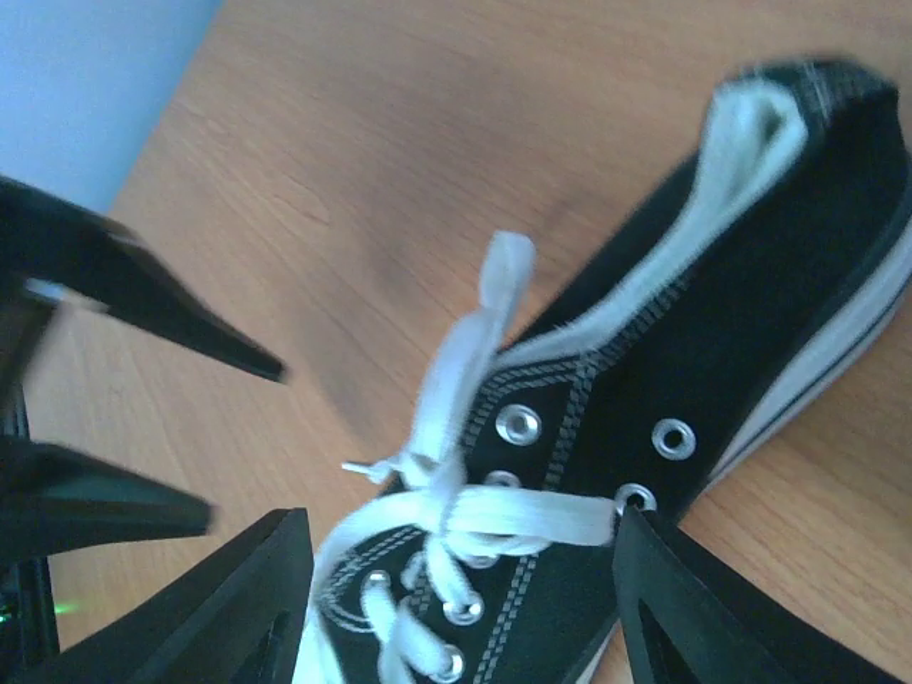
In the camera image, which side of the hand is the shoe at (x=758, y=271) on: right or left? right
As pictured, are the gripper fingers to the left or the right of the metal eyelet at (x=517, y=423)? left
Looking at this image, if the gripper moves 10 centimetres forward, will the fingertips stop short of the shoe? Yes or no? no
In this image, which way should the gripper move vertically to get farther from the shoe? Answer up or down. down
